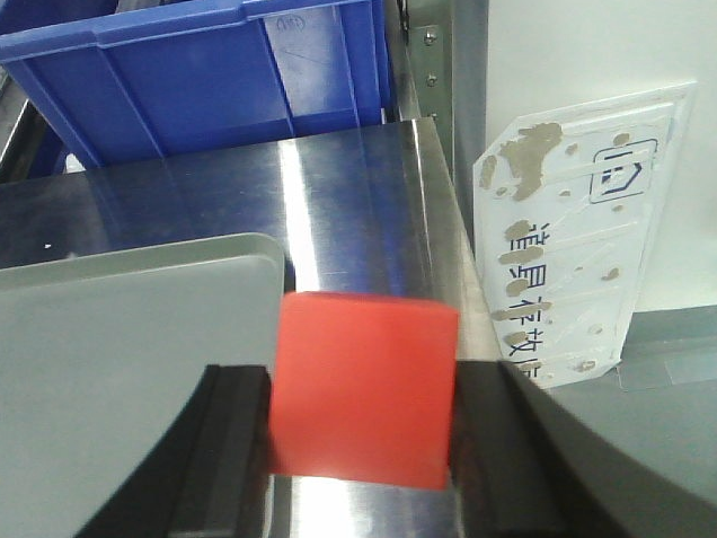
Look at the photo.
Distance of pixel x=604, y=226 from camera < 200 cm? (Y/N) Y.
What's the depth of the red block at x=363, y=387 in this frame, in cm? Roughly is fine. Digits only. 10
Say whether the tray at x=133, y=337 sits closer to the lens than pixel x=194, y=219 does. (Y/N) Y.
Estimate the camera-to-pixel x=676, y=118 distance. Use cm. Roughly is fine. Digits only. 79
